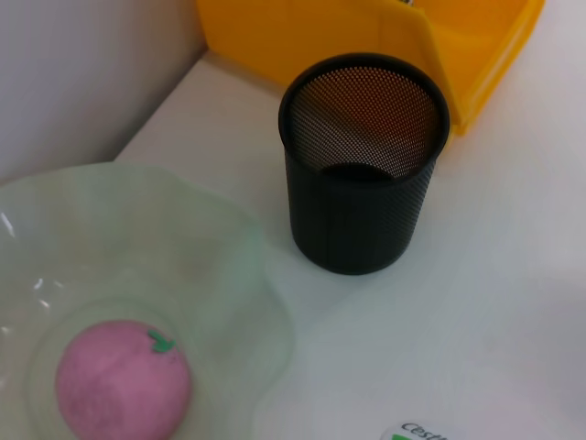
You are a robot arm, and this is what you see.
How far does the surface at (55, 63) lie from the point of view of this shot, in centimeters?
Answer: Estimated at 32.8 centimeters.
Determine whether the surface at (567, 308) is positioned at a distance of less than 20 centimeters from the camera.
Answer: No.
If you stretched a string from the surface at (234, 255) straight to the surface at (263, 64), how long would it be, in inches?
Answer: Straight line: 6.5 inches.
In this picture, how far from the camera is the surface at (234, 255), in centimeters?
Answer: That's 30.7 centimeters.
